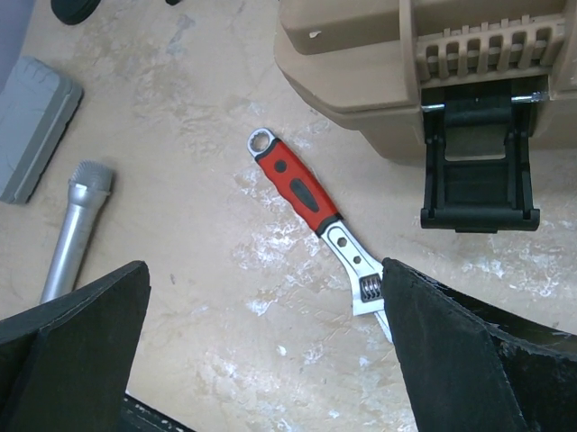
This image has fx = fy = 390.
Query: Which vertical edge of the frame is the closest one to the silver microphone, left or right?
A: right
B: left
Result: B
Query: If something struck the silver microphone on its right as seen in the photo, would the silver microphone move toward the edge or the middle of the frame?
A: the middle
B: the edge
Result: B
